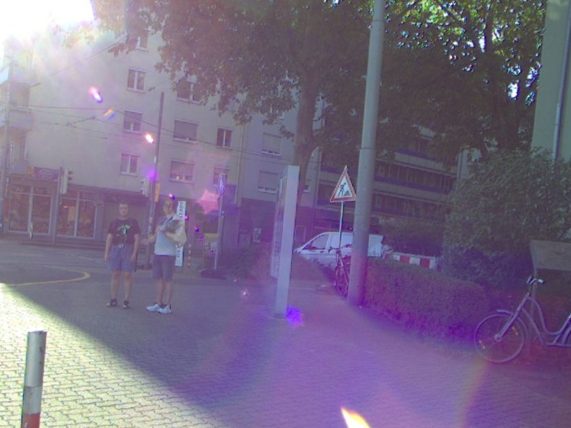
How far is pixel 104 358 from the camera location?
22.4ft

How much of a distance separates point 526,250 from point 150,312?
5.49m

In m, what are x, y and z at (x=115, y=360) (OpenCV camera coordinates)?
(-1.72, 1.42, 6.72)

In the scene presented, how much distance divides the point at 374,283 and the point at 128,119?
117 ft

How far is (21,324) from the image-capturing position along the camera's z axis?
815 centimetres

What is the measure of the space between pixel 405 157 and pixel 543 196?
5457cm

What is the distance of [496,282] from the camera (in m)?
9.69

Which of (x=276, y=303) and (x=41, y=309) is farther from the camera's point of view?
(x=276, y=303)

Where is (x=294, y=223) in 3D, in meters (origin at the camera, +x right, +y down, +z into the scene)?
(0.12, 0.15, 11.06)

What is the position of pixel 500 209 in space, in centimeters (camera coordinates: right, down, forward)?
(297, -3, 999)

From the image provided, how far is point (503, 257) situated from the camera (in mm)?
9462

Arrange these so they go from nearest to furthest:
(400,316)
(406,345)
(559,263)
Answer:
1. (559,263)
2. (406,345)
3. (400,316)

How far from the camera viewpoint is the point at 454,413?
6.06 metres

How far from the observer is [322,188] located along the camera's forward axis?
59.3 metres

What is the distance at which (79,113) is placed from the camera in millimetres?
43927

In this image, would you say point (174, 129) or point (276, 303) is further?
point (174, 129)

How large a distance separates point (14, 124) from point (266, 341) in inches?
1369

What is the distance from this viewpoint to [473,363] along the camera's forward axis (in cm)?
889

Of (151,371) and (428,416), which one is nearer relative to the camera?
(428,416)

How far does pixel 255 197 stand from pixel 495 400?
149ft

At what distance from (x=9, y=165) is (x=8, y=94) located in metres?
3.89

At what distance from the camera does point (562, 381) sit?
26.6 ft

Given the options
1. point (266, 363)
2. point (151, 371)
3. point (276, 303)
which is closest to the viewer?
point (151, 371)
